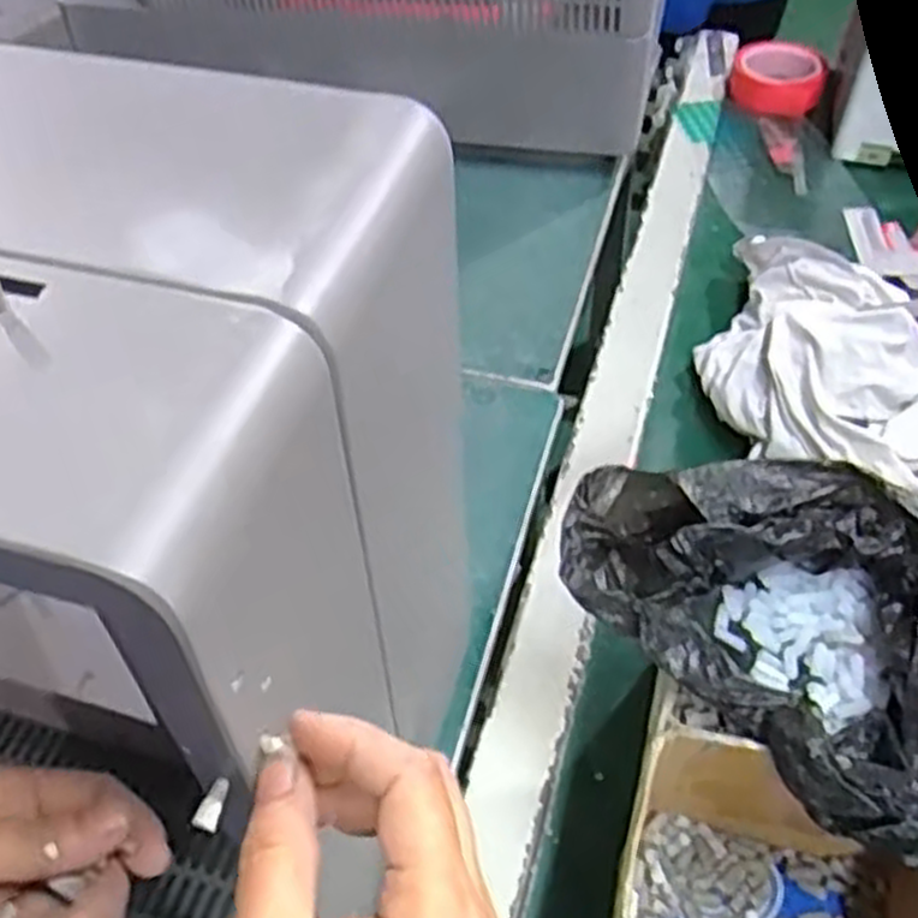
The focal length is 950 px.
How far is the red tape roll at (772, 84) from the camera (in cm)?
100.9
